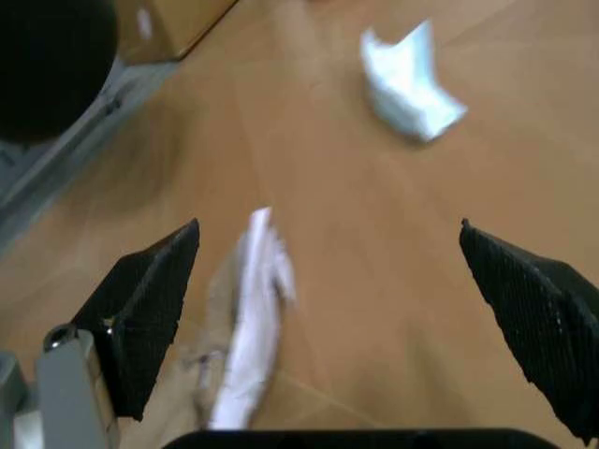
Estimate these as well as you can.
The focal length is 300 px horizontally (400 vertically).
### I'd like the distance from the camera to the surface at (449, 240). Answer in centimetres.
28.0 centimetres

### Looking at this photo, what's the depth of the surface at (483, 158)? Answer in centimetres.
31.7 centimetres

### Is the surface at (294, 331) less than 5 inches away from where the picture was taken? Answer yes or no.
no

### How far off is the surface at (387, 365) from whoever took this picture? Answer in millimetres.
240 millimetres

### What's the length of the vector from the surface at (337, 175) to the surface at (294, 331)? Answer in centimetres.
16.1 centimetres

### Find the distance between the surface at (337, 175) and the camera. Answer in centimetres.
37.2 centimetres

